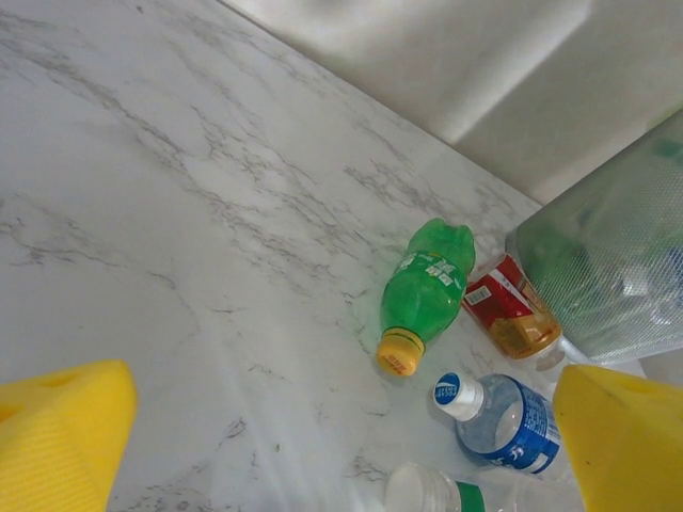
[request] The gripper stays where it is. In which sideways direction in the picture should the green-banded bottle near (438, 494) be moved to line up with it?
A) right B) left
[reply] B)
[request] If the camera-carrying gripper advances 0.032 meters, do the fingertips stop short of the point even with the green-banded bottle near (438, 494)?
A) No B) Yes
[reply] B)
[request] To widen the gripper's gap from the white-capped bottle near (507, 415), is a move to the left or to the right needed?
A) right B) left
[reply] B)
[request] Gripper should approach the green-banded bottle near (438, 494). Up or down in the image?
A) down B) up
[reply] A)
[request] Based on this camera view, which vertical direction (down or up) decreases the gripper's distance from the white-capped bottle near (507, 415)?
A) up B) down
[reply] B)
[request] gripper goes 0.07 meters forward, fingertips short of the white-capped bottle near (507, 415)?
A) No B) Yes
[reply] B)
